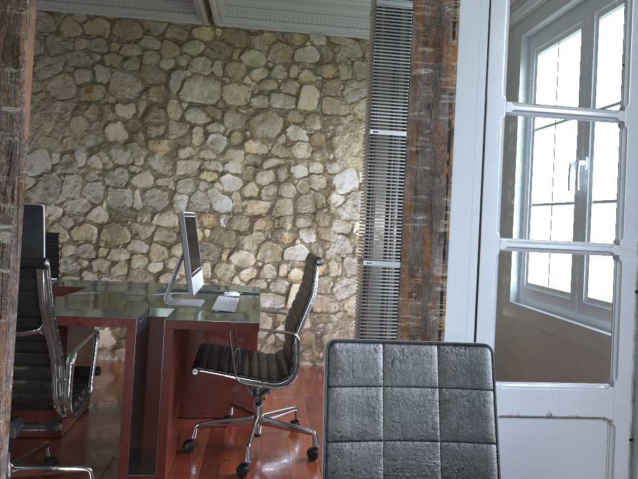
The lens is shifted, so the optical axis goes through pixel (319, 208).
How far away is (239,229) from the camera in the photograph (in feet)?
15.0

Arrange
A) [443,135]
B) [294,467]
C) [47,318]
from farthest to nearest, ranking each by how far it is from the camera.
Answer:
[294,467] → [47,318] → [443,135]

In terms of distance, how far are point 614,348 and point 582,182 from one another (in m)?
0.54

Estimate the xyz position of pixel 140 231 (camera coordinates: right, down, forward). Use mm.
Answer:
(-1453, 188, 4490)

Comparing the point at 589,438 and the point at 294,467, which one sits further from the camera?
the point at 294,467

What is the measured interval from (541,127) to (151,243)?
11.4 feet

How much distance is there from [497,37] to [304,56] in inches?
122

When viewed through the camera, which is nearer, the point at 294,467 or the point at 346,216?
the point at 294,467

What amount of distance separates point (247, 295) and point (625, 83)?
2.31m

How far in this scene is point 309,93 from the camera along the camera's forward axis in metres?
4.65

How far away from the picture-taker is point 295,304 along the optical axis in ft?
9.97

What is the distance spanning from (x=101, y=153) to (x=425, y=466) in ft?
12.8

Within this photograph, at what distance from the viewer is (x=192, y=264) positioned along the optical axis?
2794mm

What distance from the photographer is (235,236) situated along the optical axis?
4.58m

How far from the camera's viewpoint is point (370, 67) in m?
1.74

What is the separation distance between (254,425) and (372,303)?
1.46 metres

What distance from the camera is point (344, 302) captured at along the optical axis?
4656 mm

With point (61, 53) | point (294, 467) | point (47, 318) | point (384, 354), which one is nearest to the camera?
point (384, 354)

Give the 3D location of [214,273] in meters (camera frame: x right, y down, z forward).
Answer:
(-0.86, 0.53, 4.55)

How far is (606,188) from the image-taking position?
1.78 metres

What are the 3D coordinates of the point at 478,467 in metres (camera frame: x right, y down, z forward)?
(0.38, 0.62, 1.32)

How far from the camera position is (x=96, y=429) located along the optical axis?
9.95ft

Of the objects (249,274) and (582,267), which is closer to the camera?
(582,267)
